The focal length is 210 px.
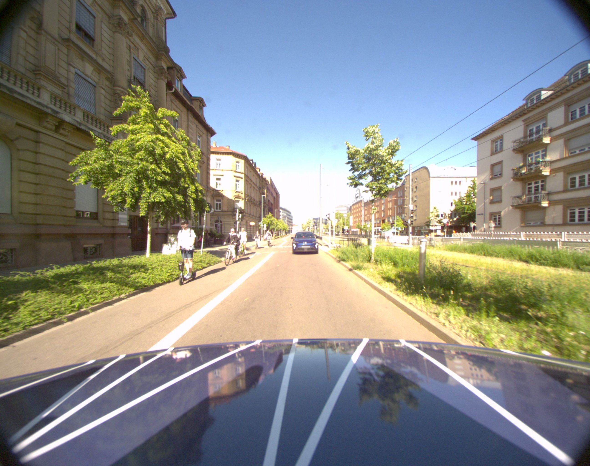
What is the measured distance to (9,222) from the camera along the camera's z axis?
7795 millimetres

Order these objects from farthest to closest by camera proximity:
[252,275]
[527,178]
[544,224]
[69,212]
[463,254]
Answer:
[527,178], [544,224], [463,254], [69,212], [252,275]

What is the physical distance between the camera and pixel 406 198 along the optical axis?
65.1 meters

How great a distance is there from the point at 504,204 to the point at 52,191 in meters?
39.6

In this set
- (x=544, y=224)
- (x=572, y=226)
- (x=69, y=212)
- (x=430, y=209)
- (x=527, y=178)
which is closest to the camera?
(x=69, y=212)

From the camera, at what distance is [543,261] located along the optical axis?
31.3 feet

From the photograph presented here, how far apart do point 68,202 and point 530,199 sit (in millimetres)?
37499

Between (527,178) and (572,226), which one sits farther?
(527,178)

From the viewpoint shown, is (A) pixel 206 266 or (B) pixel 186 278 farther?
(A) pixel 206 266

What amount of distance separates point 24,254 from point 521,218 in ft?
129

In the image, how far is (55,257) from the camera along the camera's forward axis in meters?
8.89

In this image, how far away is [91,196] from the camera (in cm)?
1102

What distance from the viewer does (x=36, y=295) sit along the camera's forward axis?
177 inches

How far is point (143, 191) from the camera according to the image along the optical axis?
25.3 feet

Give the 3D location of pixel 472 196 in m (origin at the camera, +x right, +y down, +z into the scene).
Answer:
(39.54, -8.65, 46.52)

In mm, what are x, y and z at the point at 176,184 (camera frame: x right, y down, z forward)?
(-5455, -2331, 9472)

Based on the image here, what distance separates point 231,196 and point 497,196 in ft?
129

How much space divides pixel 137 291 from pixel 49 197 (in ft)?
24.8

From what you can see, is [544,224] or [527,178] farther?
[527,178]

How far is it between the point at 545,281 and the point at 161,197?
45.2 feet

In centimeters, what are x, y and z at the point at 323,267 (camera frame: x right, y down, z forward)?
(123, 148, 948)

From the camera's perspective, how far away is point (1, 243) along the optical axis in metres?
7.50

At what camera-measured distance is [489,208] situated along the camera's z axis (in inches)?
1077
